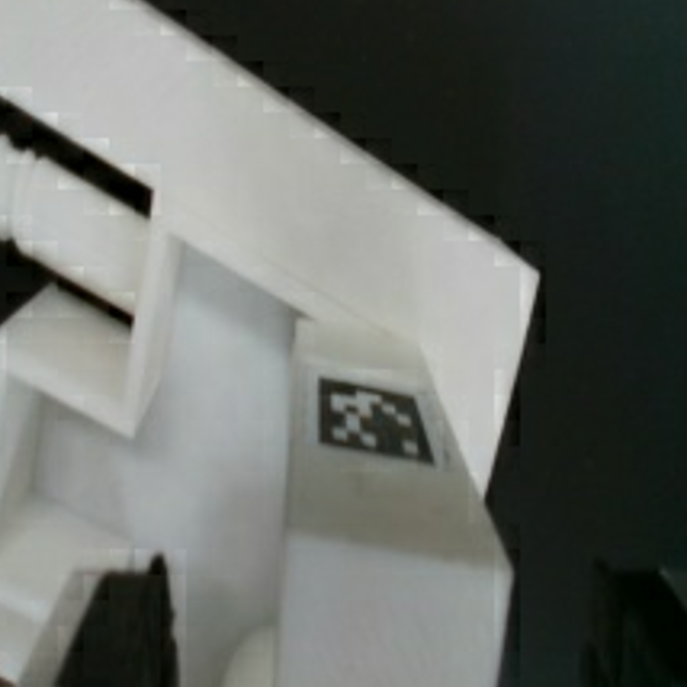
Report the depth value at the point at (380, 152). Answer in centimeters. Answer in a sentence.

I'd say 14.6 centimetres.

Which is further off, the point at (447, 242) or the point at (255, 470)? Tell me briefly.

The point at (255, 470), by depth.

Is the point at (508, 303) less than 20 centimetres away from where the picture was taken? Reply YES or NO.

YES

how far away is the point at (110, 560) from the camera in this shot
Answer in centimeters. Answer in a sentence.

The depth is 15.0 centimetres.

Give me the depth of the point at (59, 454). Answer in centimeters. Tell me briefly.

Around 15.1 centimetres.

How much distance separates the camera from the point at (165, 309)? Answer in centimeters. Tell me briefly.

Roughly 13.5 centimetres.

